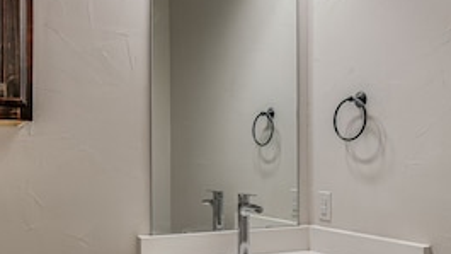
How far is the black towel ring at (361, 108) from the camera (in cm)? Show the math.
Opposite edges: (351, 94), (350, 142)
True size ≈ 17.5 cm
Apparent size = √((351 - 350)² + (142 - 94)²) = 48 px
Focal length ≈ 500 px
Depth = focal length × true size / apparent size = 500 × 17.5 / 48 = 182.3 cm
